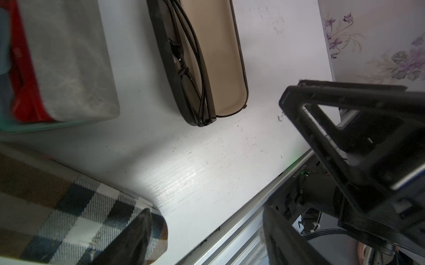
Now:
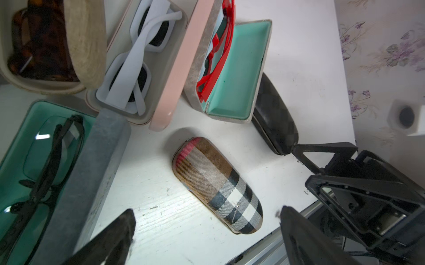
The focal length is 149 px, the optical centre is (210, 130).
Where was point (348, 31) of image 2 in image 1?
out of view
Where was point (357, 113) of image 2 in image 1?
[338, 50]
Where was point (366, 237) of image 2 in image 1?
moved
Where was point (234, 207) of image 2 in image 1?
[90, 245]
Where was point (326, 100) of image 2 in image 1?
[287, 37]
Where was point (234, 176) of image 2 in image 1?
[77, 196]
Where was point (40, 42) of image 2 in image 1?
out of view
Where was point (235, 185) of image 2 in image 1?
[81, 211]
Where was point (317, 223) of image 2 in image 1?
[280, 201]
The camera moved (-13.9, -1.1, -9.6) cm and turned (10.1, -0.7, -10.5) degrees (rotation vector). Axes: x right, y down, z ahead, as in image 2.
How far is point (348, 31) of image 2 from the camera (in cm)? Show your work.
Match in image 1: out of view, so can't triangulate
Estimated depth ≈ 53.2 cm
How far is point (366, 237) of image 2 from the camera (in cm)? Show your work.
Match in image 1: it moved, so can't triangulate
Estimated depth ≈ 14.5 cm
